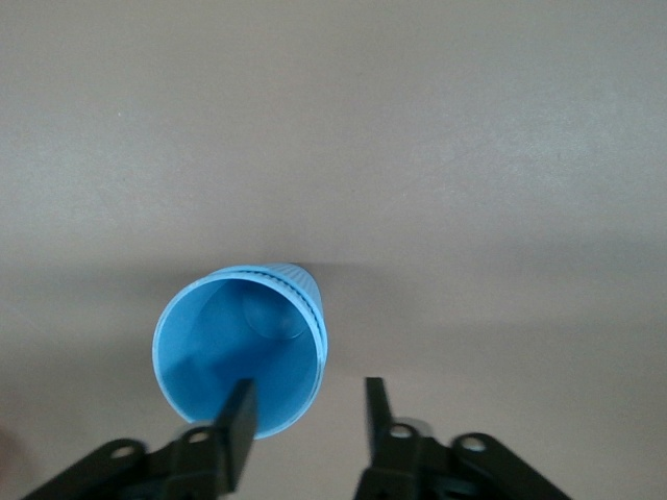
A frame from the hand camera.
how far from the cup are the gripper tips right now
(A) 2.4 inches
(B) 3.8 inches
(C) 6.1 inches
Answer: (C) 6.1 inches
